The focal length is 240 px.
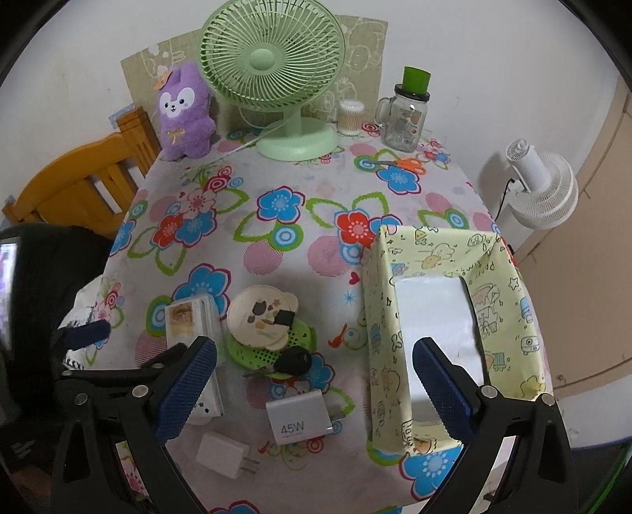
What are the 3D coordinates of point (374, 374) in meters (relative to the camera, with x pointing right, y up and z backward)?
(0.058, -0.099, -0.213)

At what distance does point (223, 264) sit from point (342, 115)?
403 millimetres

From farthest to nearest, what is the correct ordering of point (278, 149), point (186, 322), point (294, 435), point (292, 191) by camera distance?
point (278, 149)
point (292, 191)
point (186, 322)
point (294, 435)

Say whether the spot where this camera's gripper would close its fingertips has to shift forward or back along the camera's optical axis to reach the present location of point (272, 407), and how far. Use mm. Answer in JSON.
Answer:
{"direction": "forward", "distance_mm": 77}

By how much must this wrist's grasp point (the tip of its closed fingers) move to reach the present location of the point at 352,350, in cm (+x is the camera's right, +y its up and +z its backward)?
(4.2, -5.3, -13.1)

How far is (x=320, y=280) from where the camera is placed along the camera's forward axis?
305 millimetres

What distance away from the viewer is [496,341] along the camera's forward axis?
0.21 meters

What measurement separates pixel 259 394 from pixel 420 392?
171mm

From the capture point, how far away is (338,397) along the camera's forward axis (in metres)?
0.23

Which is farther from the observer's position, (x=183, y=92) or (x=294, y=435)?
(x=183, y=92)

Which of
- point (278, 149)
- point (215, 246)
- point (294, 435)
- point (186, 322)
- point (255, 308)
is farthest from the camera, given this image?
point (278, 149)

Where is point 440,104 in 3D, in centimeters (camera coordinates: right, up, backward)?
(33.9, 44.6, -47.8)

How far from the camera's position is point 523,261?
1.03 m

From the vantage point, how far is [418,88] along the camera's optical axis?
335 mm

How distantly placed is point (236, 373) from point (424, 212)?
363 mm

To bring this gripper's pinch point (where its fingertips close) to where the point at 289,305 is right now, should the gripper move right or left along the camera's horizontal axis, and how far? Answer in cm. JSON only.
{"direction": "left", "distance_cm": 2.8}

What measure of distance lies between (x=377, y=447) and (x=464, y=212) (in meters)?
0.40

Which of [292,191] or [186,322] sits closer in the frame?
[186,322]

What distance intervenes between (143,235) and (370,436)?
0.45 meters

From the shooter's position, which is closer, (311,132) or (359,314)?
(359,314)

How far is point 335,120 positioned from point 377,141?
0.13 metres

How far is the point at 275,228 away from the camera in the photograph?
348mm

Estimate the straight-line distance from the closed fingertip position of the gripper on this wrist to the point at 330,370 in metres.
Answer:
0.14

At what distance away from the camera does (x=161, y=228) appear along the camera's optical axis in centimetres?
35.5

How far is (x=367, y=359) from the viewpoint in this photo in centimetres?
25.4

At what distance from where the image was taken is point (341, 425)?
0.715 feet

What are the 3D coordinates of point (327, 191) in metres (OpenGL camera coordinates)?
(0.022, 0.130, -0.387)
